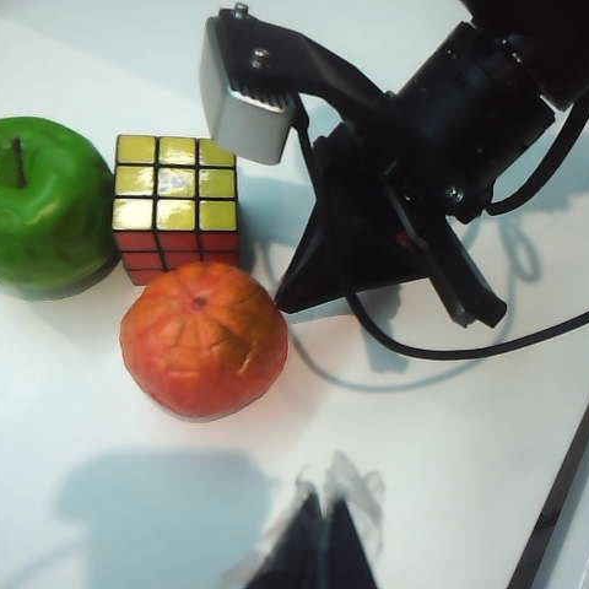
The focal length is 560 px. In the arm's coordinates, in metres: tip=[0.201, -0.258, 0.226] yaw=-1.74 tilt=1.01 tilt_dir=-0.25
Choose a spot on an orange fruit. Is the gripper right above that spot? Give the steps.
Orange fruit: pixel (204, 331)
Where the gripper would land: (295, 571)
Offset right in the picture ≈ -0.048 m
Offset up in the picture ≈ 0.087 m
Picture right, in the arm's axes = (cos(yaw), sin(yaw)) = (cos(-1.74), sin(-1.74)) = (-0.168, -0.986)
Picture up, in the arm's axes = (-sin(yaw), cos(yaw)) = (0.986, -0.168)
Move = offset right * picture right + offset up * picture up = -0.048 * (-0.168, -0.986) + 0.087 * (0.986, -0.168) = (0.094, 0.033) m
Target = tip + move = (0.201, -0.258) + (0.094, 0.033) = (0.295, -0.225) m
Length of the move = sqrt(0.094^2 + 0.033^2) = 0.100 m
Lined up (within 0.02 m)? 0.100 >= 0.02, so no
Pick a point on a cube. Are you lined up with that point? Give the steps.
Cube: pixel (174, 187)
Where the gripper would land: (295, 571)
Offset right in the picture ≈ -0.074 m
Offset up in the picture ≈ 0.163 m
Picture right, in the arm's axes = (cos(yaw), sin(yaw)) = (cos(-1.74), sin(-1.74)) = (-0.168, -0.986)
Picture up, in the arm's axes = (-sin(yaw), cos(yaw)) = (0.986, -0.168)
Move = offset right * picture right + offset up * picture up = -0.074 * (-0.168, -0.986) + 0.163 * (0.986, -0.168) = (0.173, 0.046) m
Target = tip + move = (0.201, -0.258) + (0.173, 0.046) = (0.374, -0.212) m
Length of the move = sqrt(0.173^2 + 0.046^2) = 0.179 m
Lined up (within 0.02 m)? 0.179 >= 0.02, so no
